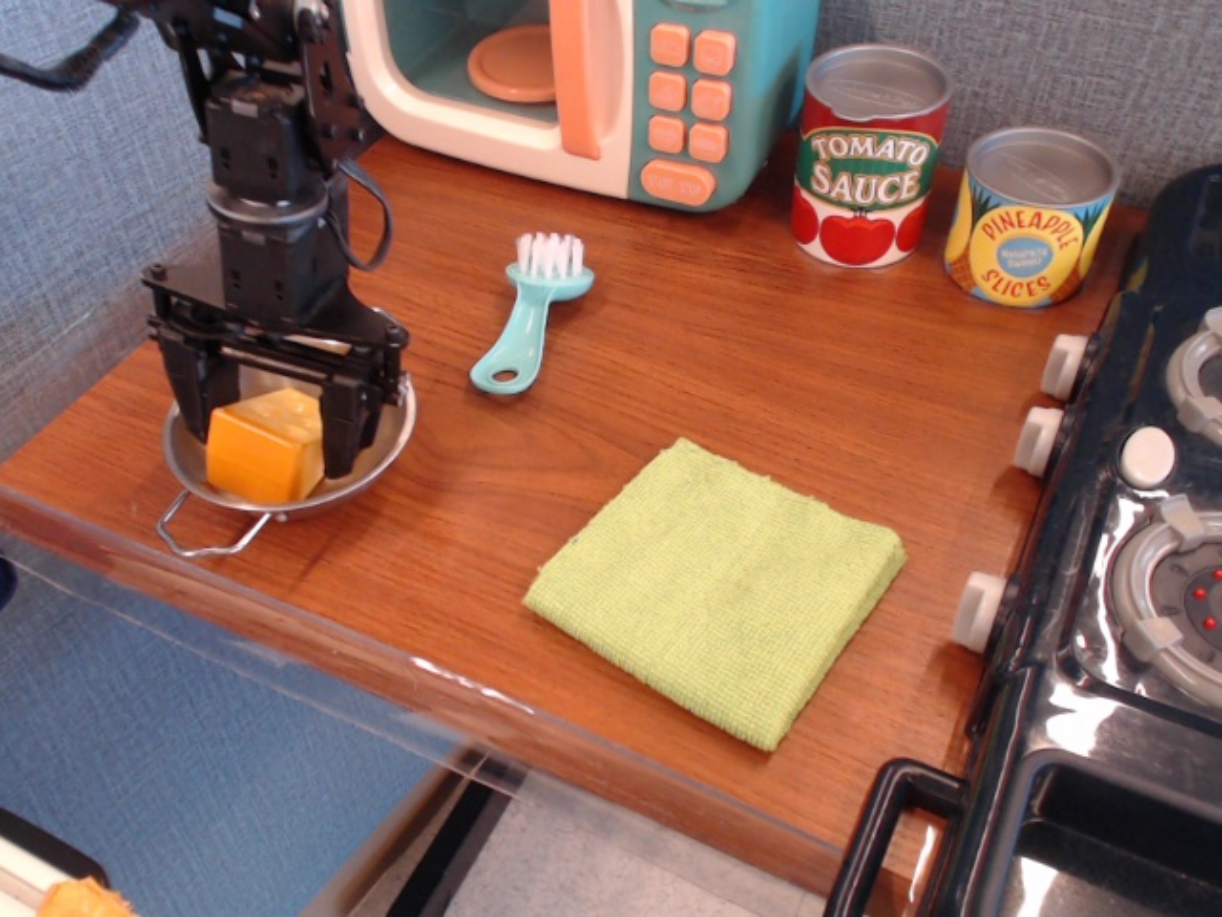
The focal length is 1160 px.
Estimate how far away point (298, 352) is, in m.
0.432
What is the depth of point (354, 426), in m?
0.429
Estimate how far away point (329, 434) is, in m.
0.435
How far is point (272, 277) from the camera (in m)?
0.402
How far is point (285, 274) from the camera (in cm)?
40.0
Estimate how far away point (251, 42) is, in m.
0.336
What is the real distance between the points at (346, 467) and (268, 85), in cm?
14.2
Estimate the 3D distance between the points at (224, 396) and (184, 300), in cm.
4.6
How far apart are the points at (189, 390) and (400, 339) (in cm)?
8.9
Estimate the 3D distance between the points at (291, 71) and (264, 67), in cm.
0.9
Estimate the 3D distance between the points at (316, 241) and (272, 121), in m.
0.053
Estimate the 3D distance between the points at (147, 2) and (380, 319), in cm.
15.6
